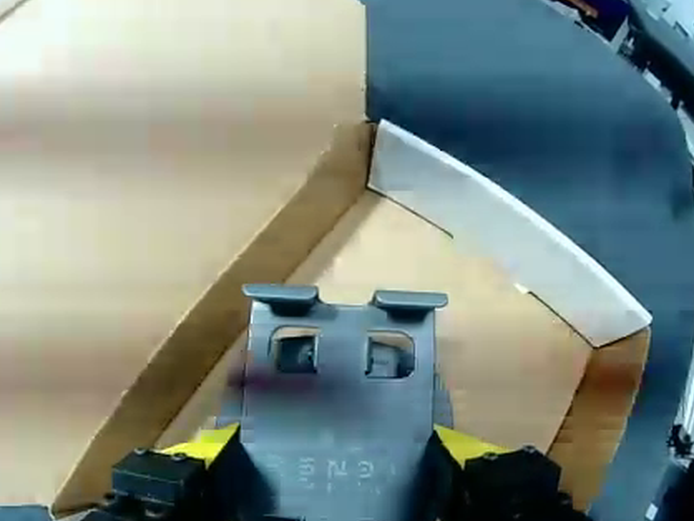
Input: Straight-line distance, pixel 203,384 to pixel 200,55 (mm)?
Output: 116 mm
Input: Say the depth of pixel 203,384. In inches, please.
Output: 5 in
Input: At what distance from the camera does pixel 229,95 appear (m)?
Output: 0.10 m
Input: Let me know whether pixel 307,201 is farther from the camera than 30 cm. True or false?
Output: false
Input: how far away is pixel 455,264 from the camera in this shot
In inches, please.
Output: 6 in
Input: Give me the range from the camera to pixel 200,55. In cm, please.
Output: 9 cm
